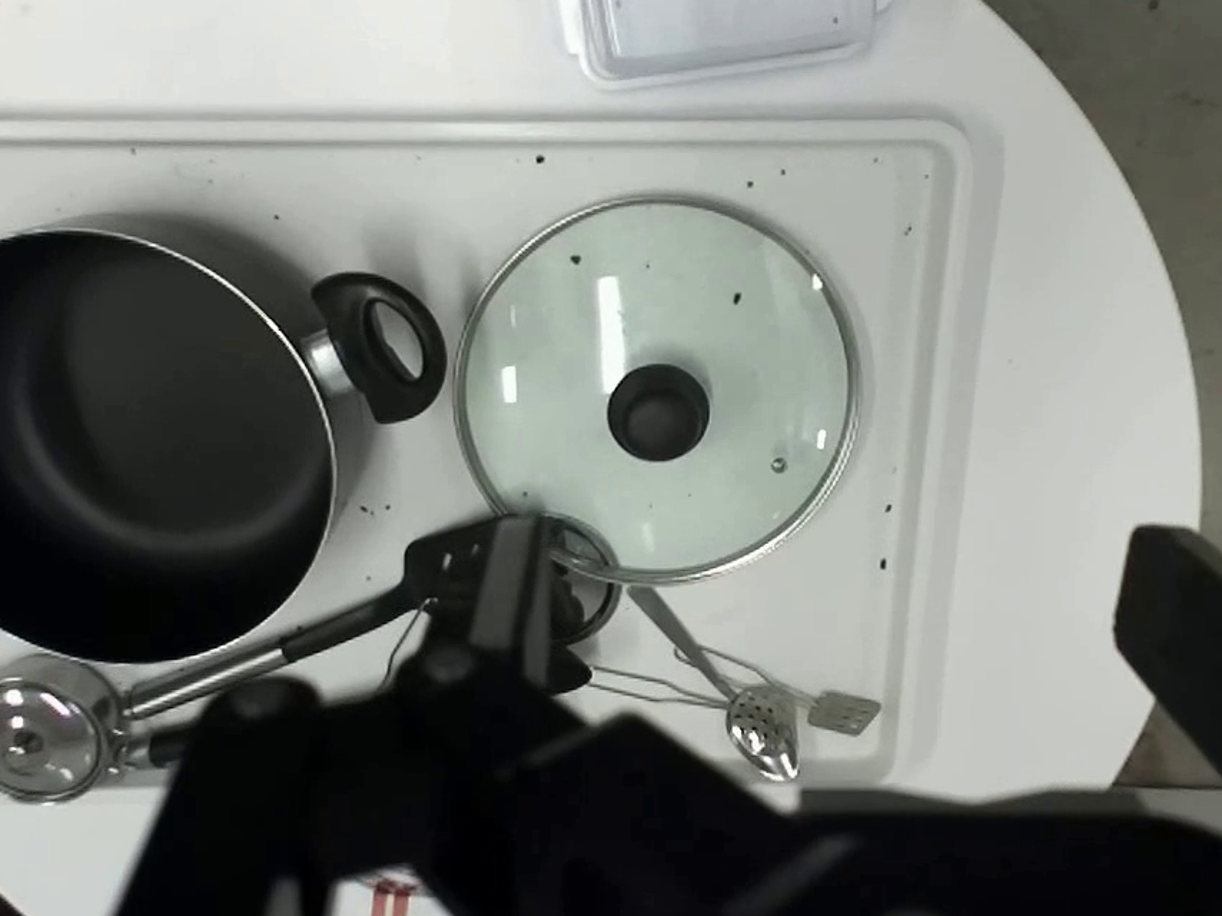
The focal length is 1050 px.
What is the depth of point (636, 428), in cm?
60.8
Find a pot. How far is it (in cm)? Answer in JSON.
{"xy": [112, 365], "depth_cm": 64.2}
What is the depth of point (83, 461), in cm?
66.1
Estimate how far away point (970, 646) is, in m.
0.71
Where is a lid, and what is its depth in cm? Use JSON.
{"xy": [660, 365], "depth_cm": 61.8}
